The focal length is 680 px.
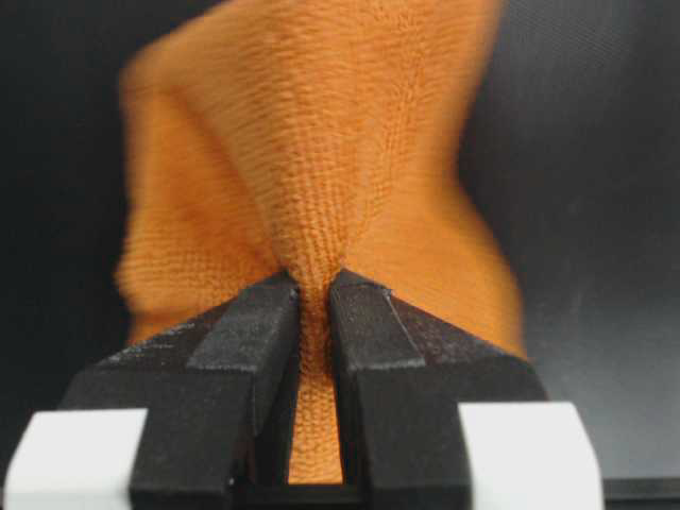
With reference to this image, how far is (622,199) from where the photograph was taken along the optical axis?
20.1 centimetres

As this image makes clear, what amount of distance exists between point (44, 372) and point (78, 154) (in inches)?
3.05

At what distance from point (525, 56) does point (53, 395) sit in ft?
0.60

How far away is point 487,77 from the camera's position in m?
0.19

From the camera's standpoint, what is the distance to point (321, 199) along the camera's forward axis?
152 millimetres

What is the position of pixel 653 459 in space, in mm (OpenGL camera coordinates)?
(109, -70, -224)

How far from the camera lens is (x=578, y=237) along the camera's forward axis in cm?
20.5

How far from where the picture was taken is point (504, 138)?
19.7 centimetres

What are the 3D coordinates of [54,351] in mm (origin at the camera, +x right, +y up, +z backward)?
(-90, -33, -221)

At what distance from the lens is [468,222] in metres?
0.20

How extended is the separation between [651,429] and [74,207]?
19.7 cm

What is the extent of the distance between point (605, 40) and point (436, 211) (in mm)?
66

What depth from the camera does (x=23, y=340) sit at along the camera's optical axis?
0.730 ft

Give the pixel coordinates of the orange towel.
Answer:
[320,181]

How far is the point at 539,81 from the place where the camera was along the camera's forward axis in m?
0.19
